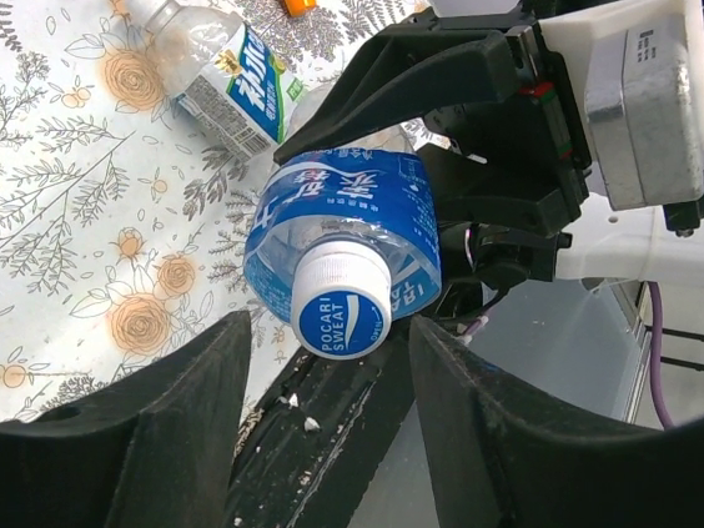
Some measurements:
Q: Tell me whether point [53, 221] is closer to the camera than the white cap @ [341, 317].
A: No
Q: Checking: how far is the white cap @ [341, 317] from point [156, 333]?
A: They're about 9.2 inches apart.
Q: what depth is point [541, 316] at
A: Roughly 26.3 inches from the viewpoint.
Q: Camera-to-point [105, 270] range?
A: Around 12.4 inches.
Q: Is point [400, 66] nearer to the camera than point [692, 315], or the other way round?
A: Point [400, 66] is in front.
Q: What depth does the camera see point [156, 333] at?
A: The depth is 13.0 inches.
